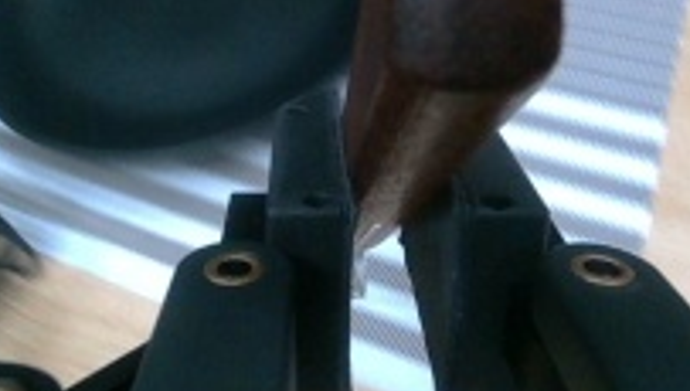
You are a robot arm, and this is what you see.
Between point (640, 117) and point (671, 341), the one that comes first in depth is point (671, 341).
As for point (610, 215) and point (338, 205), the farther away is point (610, 215).
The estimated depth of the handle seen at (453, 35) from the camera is 2.0 in.
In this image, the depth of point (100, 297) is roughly 11.7 in.
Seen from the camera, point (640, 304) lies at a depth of 2.7 in.
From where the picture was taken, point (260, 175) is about 12.7 in away.
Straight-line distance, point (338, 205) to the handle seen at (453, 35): 1.2 in.
